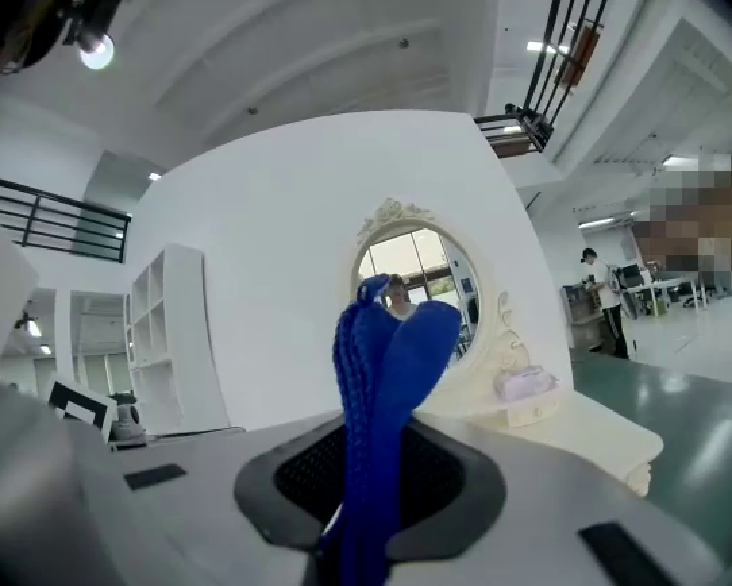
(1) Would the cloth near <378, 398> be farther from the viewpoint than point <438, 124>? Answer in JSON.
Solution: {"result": false}
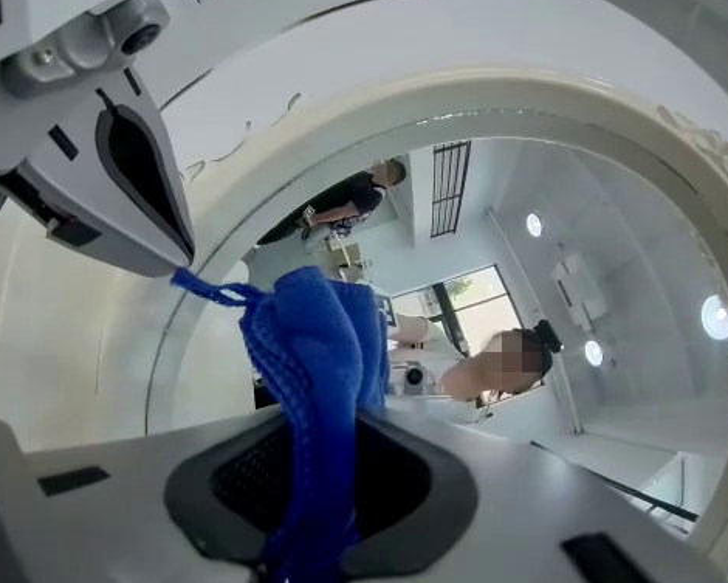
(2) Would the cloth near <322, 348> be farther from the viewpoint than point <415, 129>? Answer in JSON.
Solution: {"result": false}
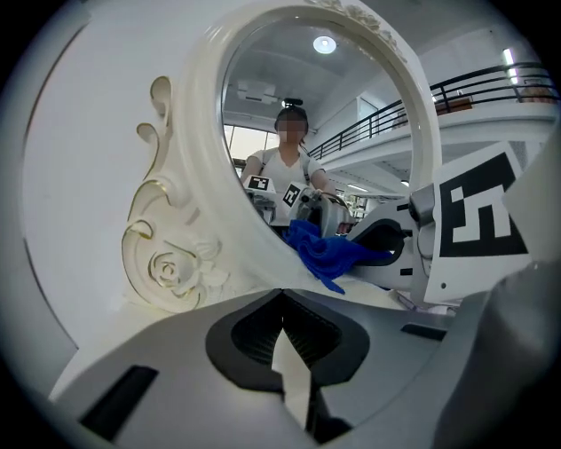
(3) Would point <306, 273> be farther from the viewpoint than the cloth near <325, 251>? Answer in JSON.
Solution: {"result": true}
